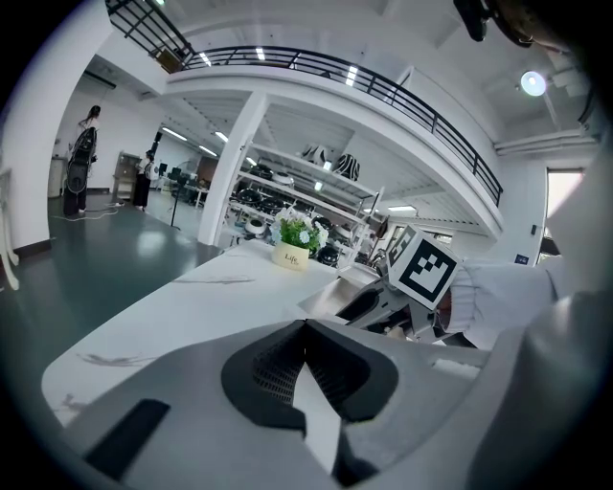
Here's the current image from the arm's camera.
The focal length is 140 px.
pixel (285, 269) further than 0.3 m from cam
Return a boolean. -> True
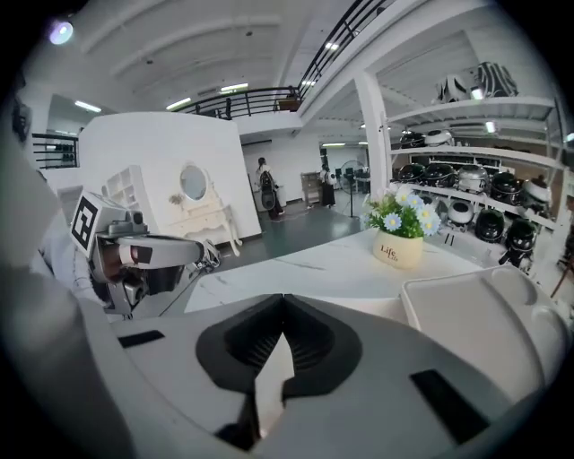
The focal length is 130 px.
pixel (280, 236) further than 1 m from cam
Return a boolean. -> True
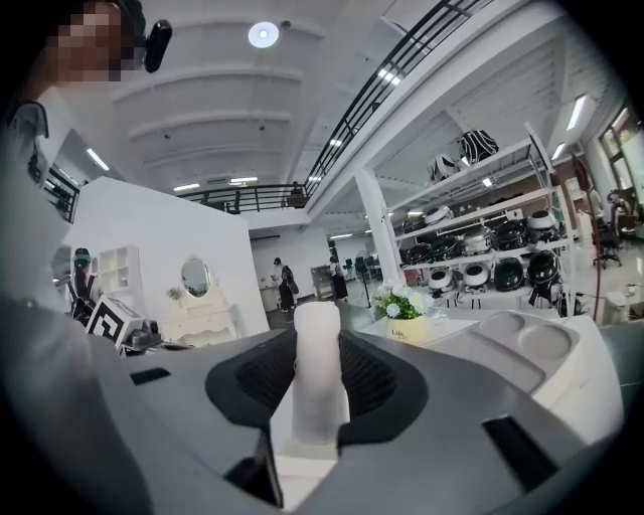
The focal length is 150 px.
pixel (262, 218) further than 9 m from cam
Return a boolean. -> False
